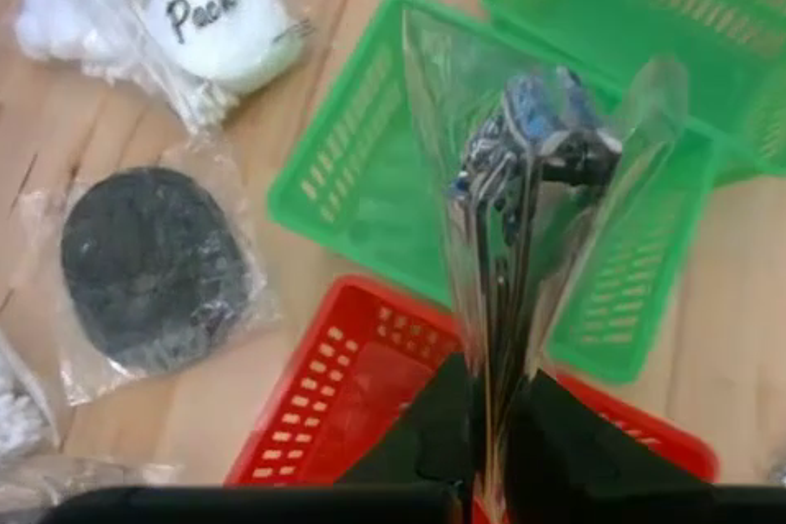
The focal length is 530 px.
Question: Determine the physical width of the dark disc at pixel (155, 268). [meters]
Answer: From the image, the width of the dark disc at pixel (155, 268) is estimated at 0.074 m.

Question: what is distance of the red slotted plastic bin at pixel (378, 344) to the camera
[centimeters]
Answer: From where the picture was taken, the red slotted plastic bin at pixel (378, 344) is about 24.3 cm away.

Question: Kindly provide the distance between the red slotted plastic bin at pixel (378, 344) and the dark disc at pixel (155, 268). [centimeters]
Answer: Taking depth into account, the red slotted plastic bin at pixel (378, 344) and the dark disc at pixel (155, 268) are 10.5 cm apart.

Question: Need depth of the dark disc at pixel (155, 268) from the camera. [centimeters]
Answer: From the lens, the dark disc at pixel (155, 268) is about 23.5 cm away.

